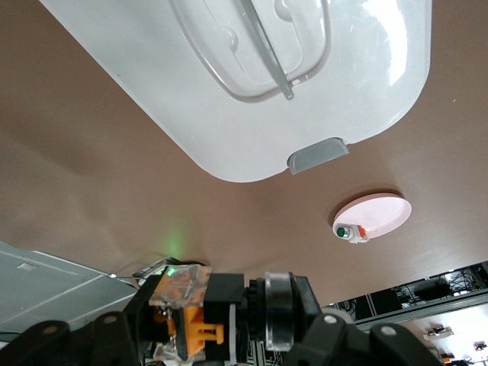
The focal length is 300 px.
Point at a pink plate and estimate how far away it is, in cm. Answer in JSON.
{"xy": [380, 213], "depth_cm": 69.1}
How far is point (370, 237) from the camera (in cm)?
76.0
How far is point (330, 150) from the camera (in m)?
0.307
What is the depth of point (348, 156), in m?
0.545
